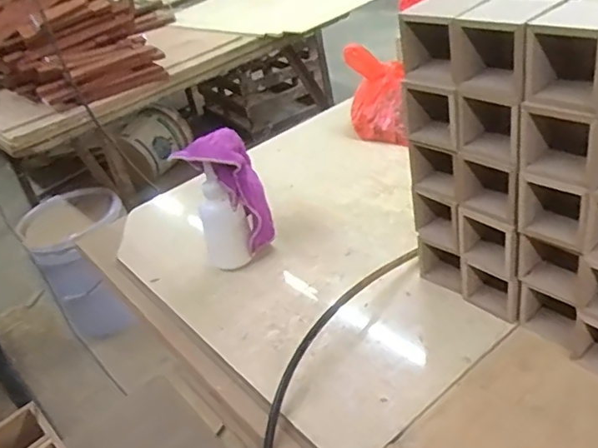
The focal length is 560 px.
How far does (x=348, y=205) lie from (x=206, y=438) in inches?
16.12

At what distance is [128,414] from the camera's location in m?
0.930

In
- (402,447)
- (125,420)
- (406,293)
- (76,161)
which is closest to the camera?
(402,447)

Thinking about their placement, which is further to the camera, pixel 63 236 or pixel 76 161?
pixel 76 161

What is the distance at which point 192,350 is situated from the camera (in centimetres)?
63.5

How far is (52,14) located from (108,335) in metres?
0.922

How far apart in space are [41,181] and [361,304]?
2.477 metres

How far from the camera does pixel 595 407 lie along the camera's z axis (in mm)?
483

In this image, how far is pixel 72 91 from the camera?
1392 mm

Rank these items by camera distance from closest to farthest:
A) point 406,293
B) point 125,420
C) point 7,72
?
point 406,293 < point 125,420 < point 7,72

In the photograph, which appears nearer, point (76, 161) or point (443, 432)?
point (443, 432)

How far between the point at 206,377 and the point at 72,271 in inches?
43.27

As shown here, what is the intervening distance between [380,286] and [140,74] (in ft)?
3.483

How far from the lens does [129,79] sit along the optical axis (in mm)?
1447

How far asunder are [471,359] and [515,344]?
4.6 cm

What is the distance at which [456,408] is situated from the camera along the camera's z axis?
50.7cm

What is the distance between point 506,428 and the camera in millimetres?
481

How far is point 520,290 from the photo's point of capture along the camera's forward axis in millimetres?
547

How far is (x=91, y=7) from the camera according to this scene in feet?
5.136

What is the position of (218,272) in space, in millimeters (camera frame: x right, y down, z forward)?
(-105, 64, 734)

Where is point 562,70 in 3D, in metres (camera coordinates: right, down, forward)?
(0.203, -0.119, 0.437)

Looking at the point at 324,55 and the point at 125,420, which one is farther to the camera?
the point at 324,55

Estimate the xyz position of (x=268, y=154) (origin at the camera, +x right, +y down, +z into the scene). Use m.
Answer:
(-0.053, -0.119, 0.963)
